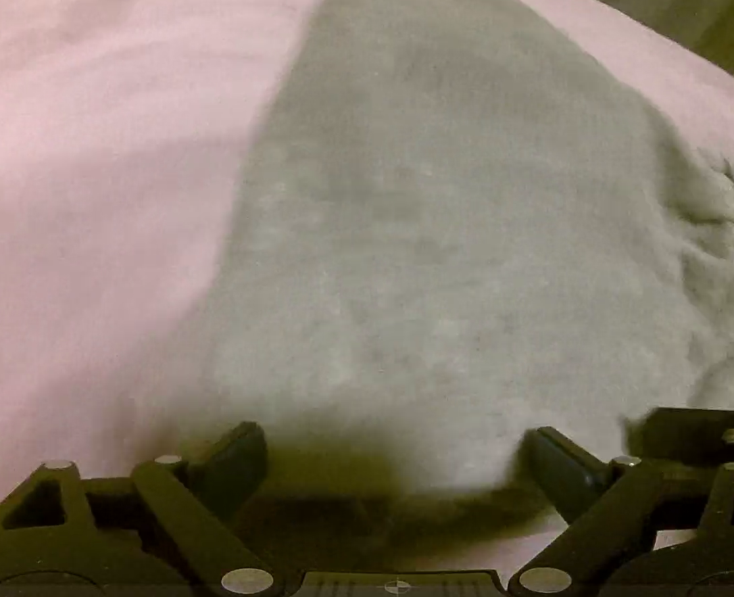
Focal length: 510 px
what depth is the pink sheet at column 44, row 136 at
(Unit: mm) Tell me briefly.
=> It's 188mm away.
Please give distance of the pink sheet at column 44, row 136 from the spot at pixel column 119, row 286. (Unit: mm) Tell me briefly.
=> Just about 92mm.
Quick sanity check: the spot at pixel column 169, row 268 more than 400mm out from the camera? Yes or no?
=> no
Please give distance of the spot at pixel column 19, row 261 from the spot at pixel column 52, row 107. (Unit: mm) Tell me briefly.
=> Best guess: 85mm.
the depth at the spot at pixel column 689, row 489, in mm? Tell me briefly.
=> Close to 73mm.
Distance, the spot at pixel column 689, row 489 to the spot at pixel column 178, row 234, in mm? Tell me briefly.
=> Around 184mm, point to point.
